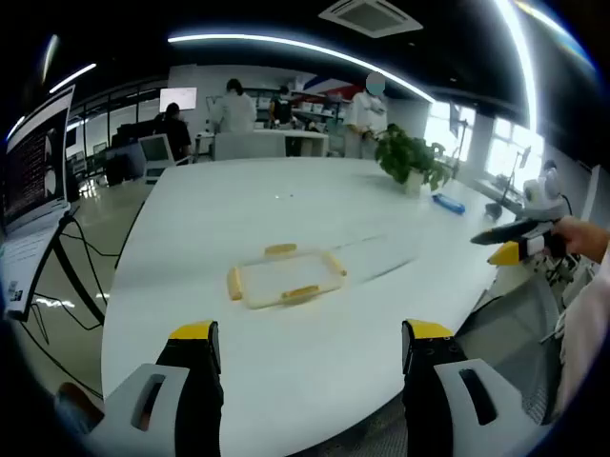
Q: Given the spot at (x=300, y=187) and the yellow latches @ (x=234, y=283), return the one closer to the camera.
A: the yellow latches @ (x=234, y=283)
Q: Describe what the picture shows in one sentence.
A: A gripper with yellow-tipped fingers faces a white table holding a clear rectangular item with yellowish clips, in an office-like room with people in the background.
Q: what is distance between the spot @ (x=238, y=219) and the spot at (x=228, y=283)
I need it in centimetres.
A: ~22.3 centimetres
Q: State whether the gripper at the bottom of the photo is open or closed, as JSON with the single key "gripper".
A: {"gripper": "open"}
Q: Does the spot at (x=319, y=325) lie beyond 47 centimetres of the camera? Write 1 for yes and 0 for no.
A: 0
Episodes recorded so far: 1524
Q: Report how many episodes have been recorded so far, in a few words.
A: 1524 episodes
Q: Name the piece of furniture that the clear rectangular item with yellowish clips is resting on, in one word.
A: Table
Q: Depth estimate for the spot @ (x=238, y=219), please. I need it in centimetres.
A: ~49.8 centimetres
